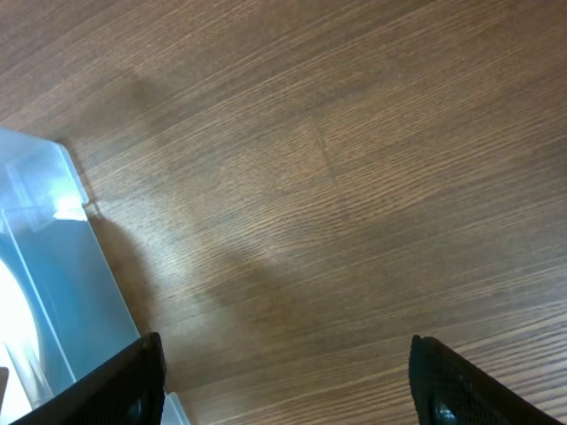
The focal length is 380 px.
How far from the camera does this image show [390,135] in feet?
1.004

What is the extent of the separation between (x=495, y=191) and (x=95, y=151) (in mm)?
360

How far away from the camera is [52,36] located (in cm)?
38.4

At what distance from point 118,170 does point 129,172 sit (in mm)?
12

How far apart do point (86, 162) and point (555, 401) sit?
45.6 cm

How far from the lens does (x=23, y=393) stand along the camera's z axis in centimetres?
24.1

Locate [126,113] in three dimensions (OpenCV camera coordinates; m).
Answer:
(-0.148, -0.094, 0.367)

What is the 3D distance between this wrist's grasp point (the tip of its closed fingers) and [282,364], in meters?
0.264

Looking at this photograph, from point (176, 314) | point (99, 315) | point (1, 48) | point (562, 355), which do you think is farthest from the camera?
point (1, 48)

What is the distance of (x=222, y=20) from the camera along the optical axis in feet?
1.107

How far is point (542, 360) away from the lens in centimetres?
28.5

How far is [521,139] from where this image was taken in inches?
11.08

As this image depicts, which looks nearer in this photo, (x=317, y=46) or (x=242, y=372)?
(x=317, y=46)

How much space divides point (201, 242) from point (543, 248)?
0.281 metres

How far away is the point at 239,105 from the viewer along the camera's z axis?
0.338m

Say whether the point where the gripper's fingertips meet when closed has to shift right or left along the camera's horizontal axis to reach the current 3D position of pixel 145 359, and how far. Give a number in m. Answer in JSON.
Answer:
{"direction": "left", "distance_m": 0.033}

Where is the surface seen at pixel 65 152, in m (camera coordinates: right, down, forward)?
(-0.215, -0.059, 0.384)

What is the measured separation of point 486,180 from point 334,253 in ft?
0.433

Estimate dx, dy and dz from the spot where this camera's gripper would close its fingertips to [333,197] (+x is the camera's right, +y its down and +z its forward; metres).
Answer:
(0.039, -0.047, 0.226)

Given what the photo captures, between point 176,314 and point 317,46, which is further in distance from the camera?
point 176,314

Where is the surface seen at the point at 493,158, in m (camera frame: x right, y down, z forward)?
(0.161, -0.041, 0.287)

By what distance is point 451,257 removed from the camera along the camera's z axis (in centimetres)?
29.8

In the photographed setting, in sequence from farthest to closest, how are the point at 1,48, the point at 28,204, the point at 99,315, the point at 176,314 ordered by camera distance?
the point at 1,48 > the point at 176,314 > the point at 99,315 > the point at 28,204

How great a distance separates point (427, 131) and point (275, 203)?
0.137 m

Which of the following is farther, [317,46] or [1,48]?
[1,48]

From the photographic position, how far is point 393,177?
12.09 inches

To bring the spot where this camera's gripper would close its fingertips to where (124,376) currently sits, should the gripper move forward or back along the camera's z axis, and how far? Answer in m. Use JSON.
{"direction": "back", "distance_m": 0.022}
